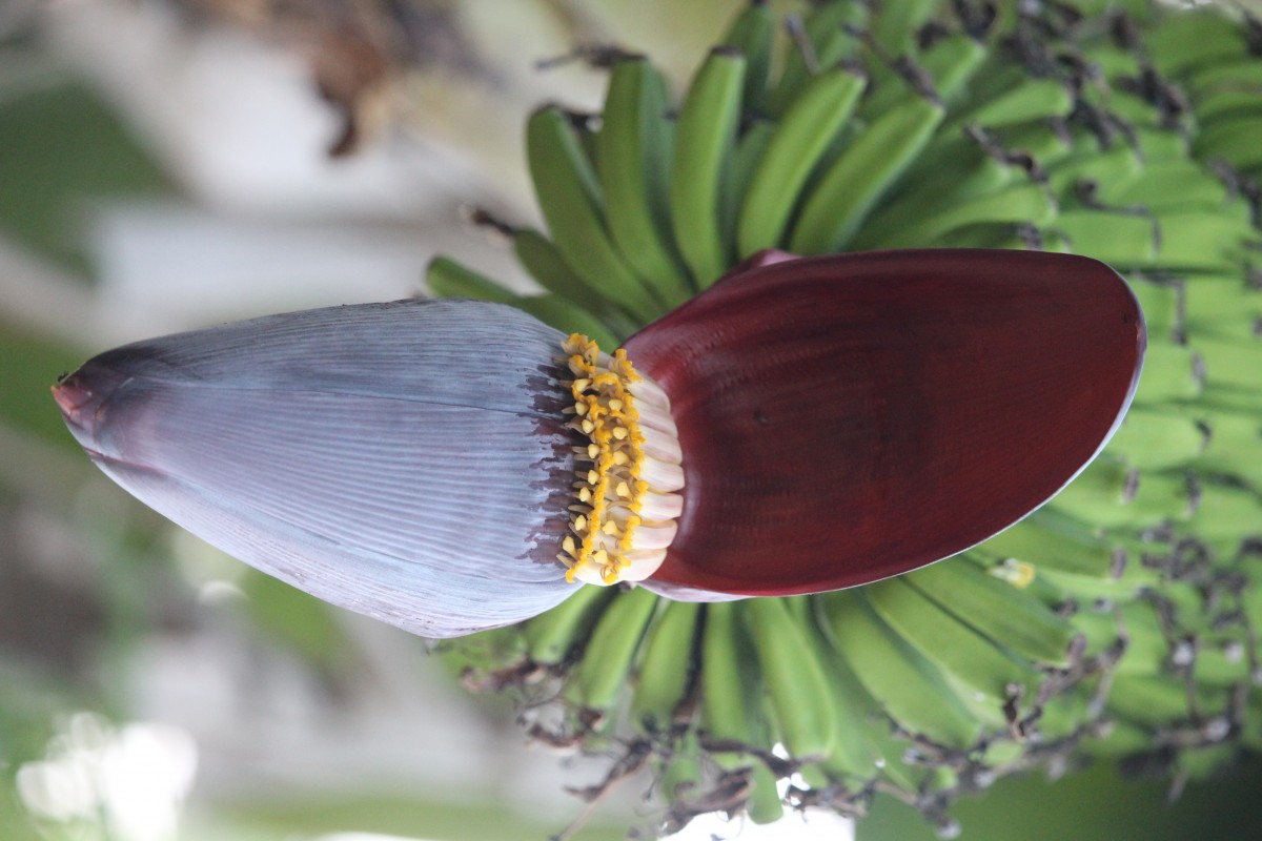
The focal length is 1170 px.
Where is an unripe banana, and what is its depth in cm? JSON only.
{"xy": [638, 176], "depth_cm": 47.9}
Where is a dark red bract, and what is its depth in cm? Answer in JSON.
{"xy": [883, 409], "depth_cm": 38.5}
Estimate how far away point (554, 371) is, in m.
0.355
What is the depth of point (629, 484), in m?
0.364
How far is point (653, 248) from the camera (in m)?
0.472
